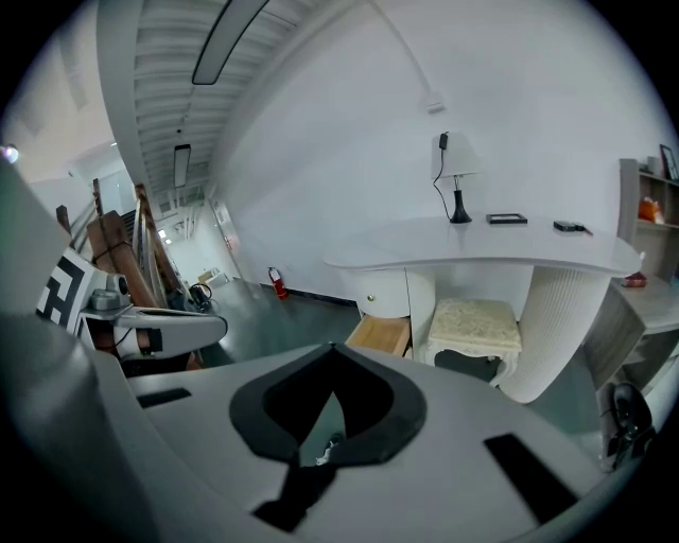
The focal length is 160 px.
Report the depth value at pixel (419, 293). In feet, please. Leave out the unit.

1.9

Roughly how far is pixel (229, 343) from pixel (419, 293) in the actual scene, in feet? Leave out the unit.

6.6

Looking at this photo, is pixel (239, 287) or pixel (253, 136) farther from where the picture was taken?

pixel (239, 287)

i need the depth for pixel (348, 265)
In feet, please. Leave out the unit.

1.7

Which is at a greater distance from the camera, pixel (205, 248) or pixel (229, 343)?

pixel (205, 248)

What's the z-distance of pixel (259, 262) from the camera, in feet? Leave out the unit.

8.0

